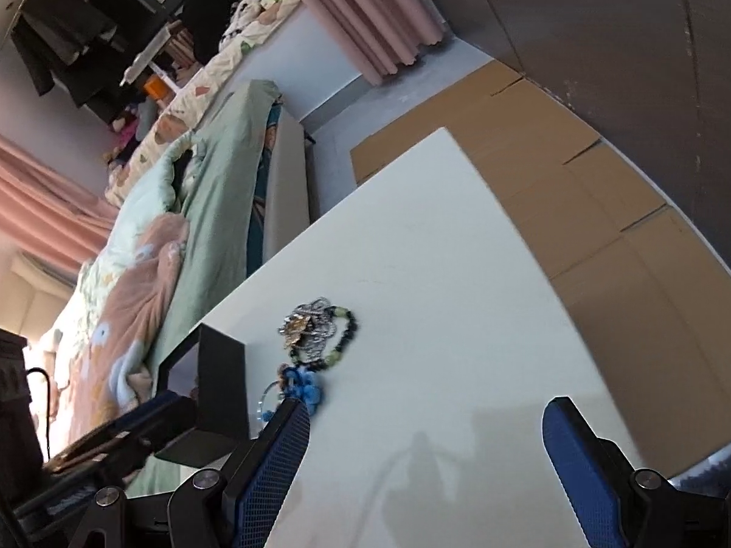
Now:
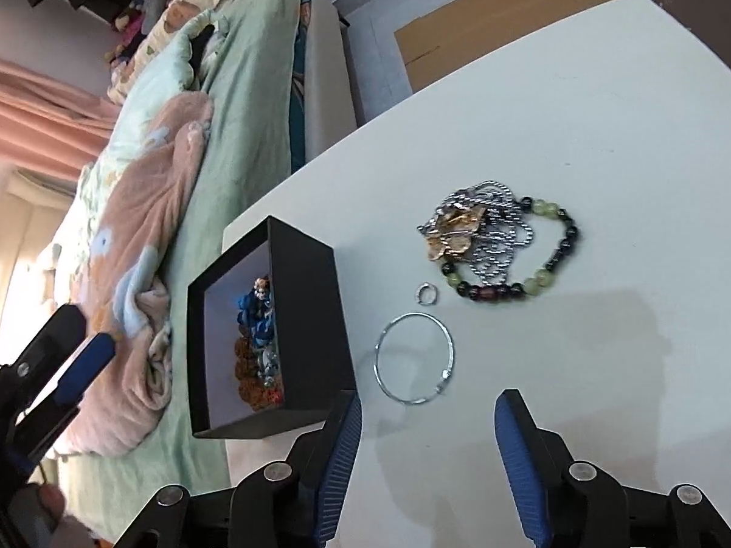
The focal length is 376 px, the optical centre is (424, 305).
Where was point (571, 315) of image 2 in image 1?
[346, 376]
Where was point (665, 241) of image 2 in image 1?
[401, 323]
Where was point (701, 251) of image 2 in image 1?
[422, 326]
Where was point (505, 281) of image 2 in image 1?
[319, 358]
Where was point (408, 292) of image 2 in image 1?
[276, 369]
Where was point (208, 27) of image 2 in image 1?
[188, 152]
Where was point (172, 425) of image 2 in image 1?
[148, 472]
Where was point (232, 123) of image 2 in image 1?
[200, 247]
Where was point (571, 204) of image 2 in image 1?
[356, 308]
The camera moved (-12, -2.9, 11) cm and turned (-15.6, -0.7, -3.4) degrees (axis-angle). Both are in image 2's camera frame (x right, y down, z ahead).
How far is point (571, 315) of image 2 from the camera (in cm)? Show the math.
Same point in image 1: (346, 376)
Lens distortion: too large to triangulate
Depth ~ 16.0 cm
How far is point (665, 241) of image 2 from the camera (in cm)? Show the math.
Same point in image 1: (401, 323)
Lens distortion: too large to triangulate
Depth ~ 14.3 cm
